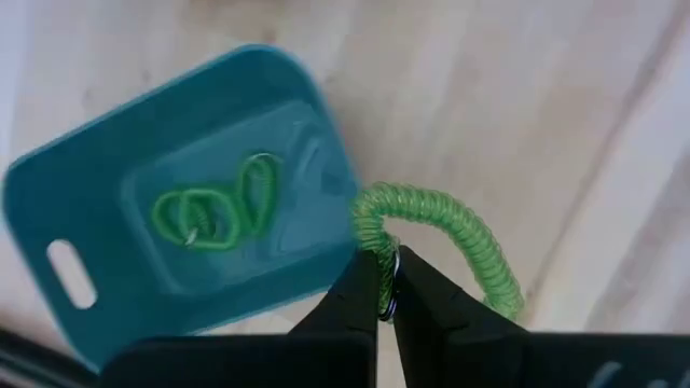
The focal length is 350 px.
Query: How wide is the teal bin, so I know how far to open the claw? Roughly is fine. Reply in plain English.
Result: It's about 21 cm across.
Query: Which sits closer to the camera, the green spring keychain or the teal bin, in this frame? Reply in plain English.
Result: The green spring keychain sits closer.
